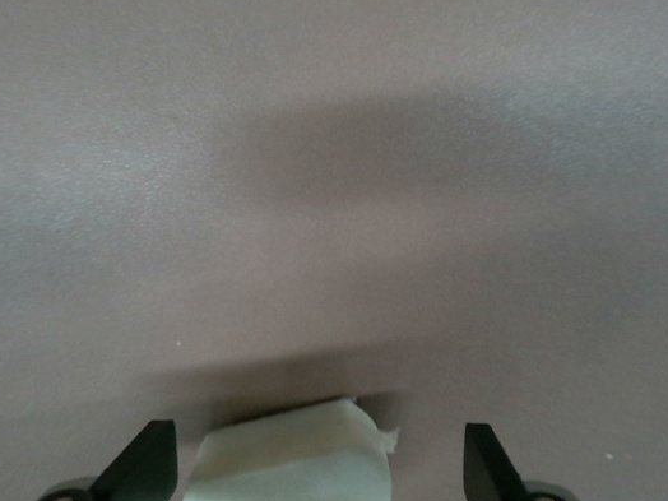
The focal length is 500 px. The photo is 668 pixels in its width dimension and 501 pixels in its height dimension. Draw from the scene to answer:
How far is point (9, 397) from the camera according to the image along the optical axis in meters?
0.17

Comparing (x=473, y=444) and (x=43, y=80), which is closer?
(x=473, y=444)

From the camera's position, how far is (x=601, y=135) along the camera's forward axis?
0.17 meters

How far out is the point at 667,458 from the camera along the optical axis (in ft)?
0.62

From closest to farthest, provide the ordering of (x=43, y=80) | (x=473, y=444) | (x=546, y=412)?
(x=473, y=444) → (x=43, y=80) → (x=546, y=412)

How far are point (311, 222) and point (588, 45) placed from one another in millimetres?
108

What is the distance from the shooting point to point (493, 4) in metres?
0.16

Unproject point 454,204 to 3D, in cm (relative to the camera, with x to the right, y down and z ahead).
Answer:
(4.1, -1.5, 16.7)

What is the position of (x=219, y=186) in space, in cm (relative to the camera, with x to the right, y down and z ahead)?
(-3.7, -2.1, 16.2)

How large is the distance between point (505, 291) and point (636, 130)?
0.07m

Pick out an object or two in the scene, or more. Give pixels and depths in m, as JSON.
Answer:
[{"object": "bun", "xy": [290, 496], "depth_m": 0.142}]

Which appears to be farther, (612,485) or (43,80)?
(612,485)

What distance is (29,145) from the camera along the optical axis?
15.8 cm

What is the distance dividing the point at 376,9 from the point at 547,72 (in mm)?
60

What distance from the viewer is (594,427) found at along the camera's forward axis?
18.5 centimetres

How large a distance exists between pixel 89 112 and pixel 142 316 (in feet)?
0.22

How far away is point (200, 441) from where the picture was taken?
0.581ft

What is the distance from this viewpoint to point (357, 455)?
0.15 metres
